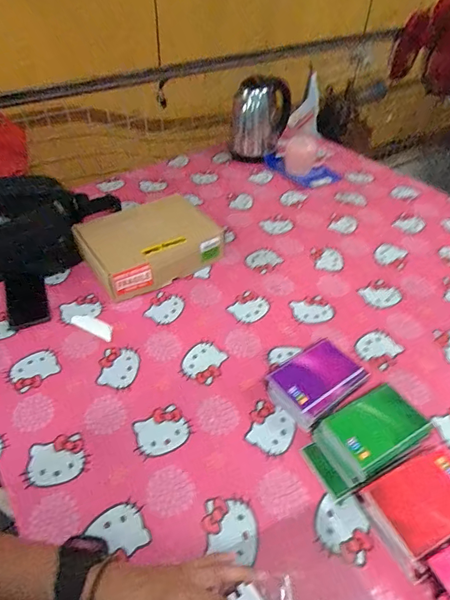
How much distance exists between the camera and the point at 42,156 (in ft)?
3.953

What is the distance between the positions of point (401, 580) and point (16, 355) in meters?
0.661

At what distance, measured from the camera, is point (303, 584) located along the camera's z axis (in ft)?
1.462

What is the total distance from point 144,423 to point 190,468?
101 millimetres

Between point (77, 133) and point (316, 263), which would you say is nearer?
point (316, 263)

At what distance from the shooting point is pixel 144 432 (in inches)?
22.86

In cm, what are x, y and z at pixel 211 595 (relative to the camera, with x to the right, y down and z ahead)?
(-1.2, 25.6, 32.8)

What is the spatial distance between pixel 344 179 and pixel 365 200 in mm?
159

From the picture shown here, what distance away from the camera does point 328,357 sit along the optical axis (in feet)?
2.055

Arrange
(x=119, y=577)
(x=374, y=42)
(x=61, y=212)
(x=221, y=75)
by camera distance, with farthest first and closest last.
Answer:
(x=374, y=42), (x=221, y=75), (x=61, y=212), (x=119, y=577)

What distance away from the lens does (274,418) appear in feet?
1.971

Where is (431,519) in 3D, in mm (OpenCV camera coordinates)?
(246, 261, 458)

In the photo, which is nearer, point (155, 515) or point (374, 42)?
point (155, 515)

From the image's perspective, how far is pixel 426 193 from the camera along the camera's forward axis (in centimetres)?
111.9

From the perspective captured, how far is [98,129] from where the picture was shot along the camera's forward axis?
126.7 centimetres

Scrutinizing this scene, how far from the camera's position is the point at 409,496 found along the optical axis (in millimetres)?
478

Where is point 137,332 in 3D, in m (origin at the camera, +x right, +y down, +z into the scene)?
(-0.163, 0.062, 0.726)

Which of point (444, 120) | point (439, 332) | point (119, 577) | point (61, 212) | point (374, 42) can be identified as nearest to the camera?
point (119, 577)

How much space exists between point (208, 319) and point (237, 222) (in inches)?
14.00

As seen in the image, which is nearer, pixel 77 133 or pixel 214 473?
pixel 214 473

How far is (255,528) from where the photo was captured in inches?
19.25

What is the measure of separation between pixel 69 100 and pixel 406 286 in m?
0.974

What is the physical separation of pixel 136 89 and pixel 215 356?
877 mm
